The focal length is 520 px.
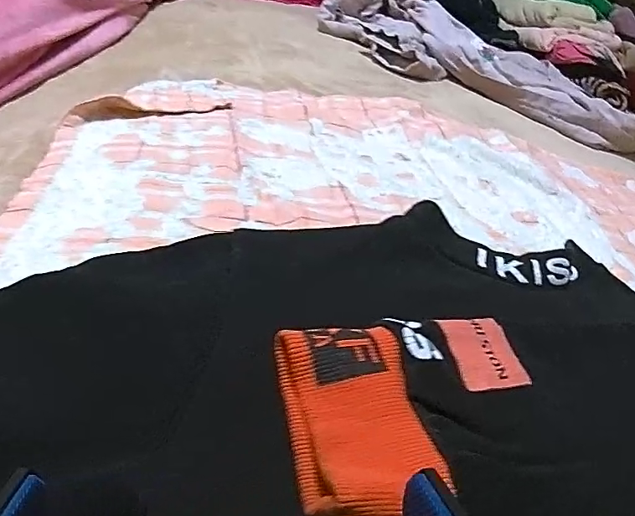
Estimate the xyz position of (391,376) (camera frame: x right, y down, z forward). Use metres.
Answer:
(0.031, 0.048, 0.208)

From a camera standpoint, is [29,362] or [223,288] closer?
[29,362]

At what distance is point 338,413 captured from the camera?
19.2 centimetres

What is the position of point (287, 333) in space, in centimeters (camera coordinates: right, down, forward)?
(-1.2, 3.0, 20.7)

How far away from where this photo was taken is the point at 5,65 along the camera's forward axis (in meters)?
0.476

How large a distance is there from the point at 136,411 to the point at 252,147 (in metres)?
0.290

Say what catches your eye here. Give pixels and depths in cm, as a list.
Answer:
- black sweater [71, 397]: 17.3 cm
- crumpled lilac garment [456, 36]: 89.9 cm
- pink-and-white blanket [305, 163]: 41.7 cm

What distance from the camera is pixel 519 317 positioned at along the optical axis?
0.905ft

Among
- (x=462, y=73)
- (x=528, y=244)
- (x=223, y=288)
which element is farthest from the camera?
(x=462, y=73)

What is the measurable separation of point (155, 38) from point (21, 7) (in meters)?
0.299

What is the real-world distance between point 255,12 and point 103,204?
101.2cm

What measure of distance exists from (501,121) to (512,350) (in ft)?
1.877

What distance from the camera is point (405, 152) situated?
48.7cm

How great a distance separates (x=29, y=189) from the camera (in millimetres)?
313

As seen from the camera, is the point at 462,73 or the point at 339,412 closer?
the point at 339,412

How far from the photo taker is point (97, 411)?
17.1cm

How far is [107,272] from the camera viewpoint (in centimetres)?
22.9

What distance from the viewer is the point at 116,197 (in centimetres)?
32.0
